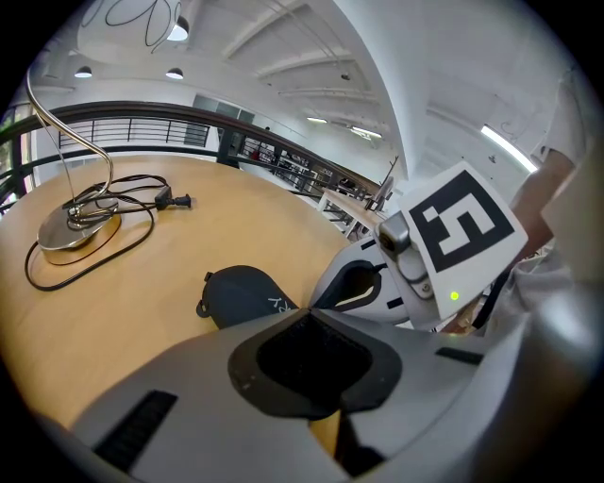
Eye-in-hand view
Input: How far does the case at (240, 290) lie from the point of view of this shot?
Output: 11.0 centimetres
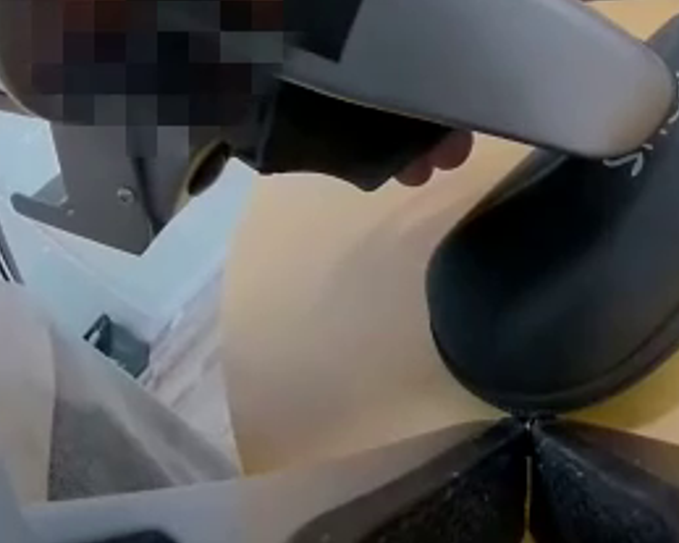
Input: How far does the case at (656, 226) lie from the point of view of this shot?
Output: 6.3 centimetres
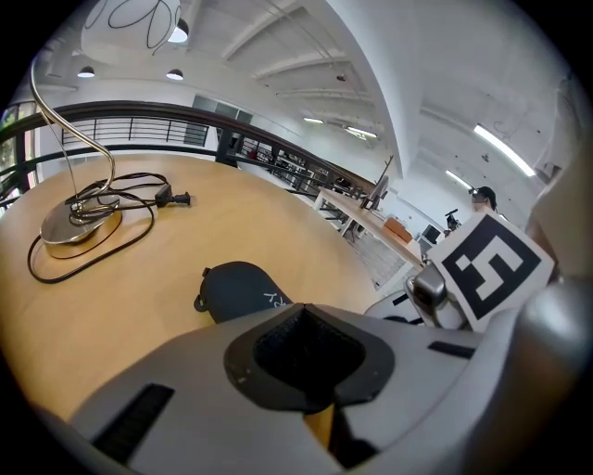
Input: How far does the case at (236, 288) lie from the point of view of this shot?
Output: 10.9 centimetres
